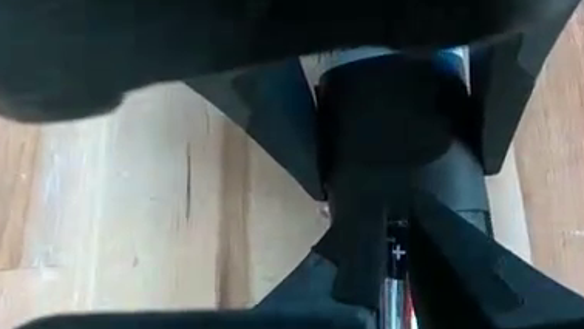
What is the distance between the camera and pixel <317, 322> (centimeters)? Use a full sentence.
Along the camera's viewing axis, pixel <317, 322> is 3.7 cm out.
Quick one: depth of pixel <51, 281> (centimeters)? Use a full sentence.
Along the camera's viewing axis, pixel <51, 281> is 15.9 cm out.
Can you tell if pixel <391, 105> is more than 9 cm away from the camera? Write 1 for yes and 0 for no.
1
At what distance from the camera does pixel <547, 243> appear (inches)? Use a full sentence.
From where the picture was taken, pixel <547, 243> is about 4.9 in away.
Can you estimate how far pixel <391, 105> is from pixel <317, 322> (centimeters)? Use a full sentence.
distance from pixel <317, 322> to pixel <391, 105> is roughly 9.8 cm
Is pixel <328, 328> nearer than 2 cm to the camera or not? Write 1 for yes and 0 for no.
0
